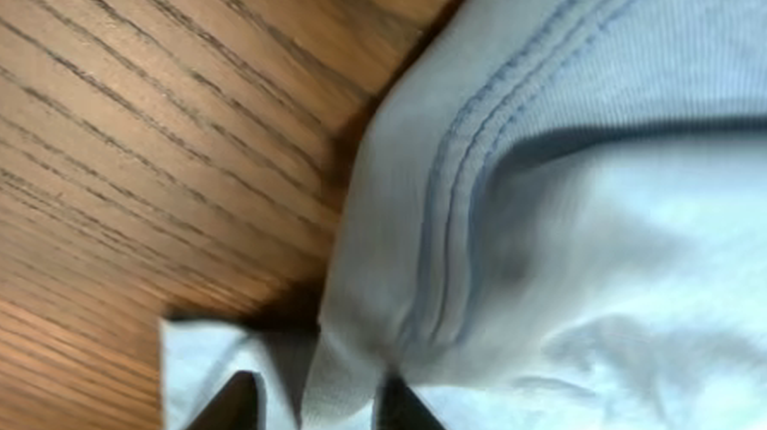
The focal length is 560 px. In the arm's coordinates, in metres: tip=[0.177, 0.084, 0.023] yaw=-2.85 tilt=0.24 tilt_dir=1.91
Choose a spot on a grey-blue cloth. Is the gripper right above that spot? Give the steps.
Grey-blue cloth: pixel (601, 269)
Going straight down, the gripper lands at: (317, 247)
Offset right in the picture ≈ 0.060 m
Offset up in the picture ≈ 0.002 m
Picture right, in the arm's axes = (cos(yaw), sin(yaw)) = (cos(-2.85), sin(-2.85)) = (-0.958, -0.287)
Picture up, in the arm's axes = (-sin(yaw), cos(yaw)) = (0.287, -0.958)
Move = offset right * picture right + offset up * picture up = 0.060 * (-0.958, -0.287) + 0.002 * (0.287, -0.958) = (-0.057, -0.019) m
Target = tip + move = (0.177, 0.084) + (-0.057, -0.019) = (0.120, 0.065) m
Distance to move = sqrt((-0.057)^2 + (-0.019)^2) = 0.060 m
Lined up (within 0.02 m)? 0.060 >= 0.02, so no
